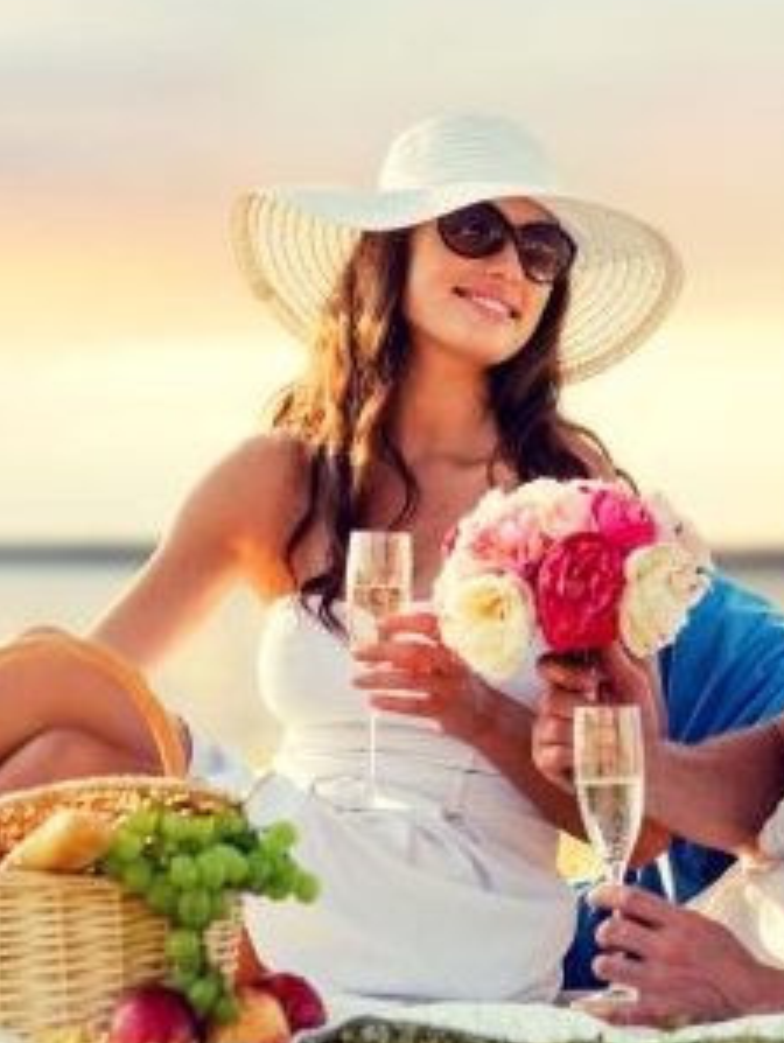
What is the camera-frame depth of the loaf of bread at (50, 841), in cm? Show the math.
Opposite edges: (9, 850), (104, 857)
Physical span across the line of sight: about 18.5 cm
Span in the image = sqrt((104 - 9)^2 + (857 - 850)^2) = 95 px
Focal length: about 2820 px
Depth = focal length * physical span / span in the image = 2820 * 18.5 / 95 = 549.2 cm
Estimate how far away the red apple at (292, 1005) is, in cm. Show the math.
Opposite edges: (269, 972), (318, 1028)
Physical span across the line of sight: about 14.6 cm
Span in the image = sqrt((318 - 269)^2 + (1028 - 972)^2) = 74 px
Depth = focal length * physical span / span in the image = 2820 * 14.6 / 74 = 556.4 cm
